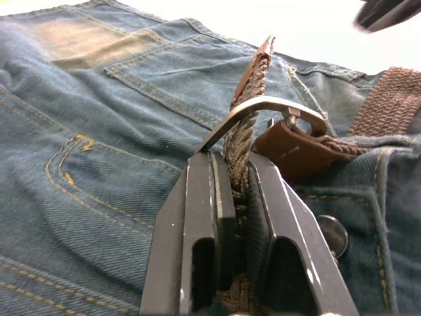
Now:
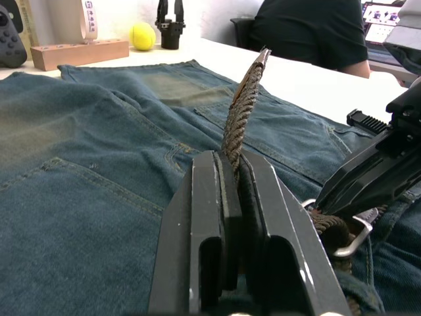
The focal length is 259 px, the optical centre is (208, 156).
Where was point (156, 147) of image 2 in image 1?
[37, 149]
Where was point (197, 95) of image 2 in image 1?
[109, 48]
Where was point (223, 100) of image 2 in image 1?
[147, 49]
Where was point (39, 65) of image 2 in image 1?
out of view
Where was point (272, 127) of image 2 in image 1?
[216, 80]
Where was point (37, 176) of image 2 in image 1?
out of view
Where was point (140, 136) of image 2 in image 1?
[10, 133]
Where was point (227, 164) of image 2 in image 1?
on the gripper
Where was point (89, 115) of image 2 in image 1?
out of view
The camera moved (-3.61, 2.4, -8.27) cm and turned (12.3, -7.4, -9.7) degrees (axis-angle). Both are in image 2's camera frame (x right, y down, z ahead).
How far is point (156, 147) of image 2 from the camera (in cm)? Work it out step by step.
In image 1: (37, 149)
Lens distortion: small
With the camera's turn undone = (37, 149) rotated by (-12.3, 7.4, 9.7) degrees = (79, 179)
Shift in x = 79 - 156 = -77 px
Pixels from centre = 79 - 208 = -129 px
Depth = (focal length * move right - pixels from centre * move ahead) / shift = (259 * (-3.61) - (-129) * (-8.27)) / (-77) = (-934.99 - 1066.83) / (-77) = -2001.82 / (-77) = 26.0 cm
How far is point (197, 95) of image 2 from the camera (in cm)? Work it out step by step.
In image 1: (109, 48)
Lens distortion: small
With the camera's turn undone = (109, 48) rotated by (-12.3, 7.4, 9.7) degrees = (164, 100)
Shift in x = 164 - 197 = -33 px
Pixels from centre = 164 - 208 = -44 px
Depth = (focal length * move right - pixels from centre * move ahead) / shift = (259 * (-3.61) - (-44) * (-8.27)) / (-33) = (-934.99 - 363.88) / (-33) = -1298.87 / (-33) = 39.4 cm
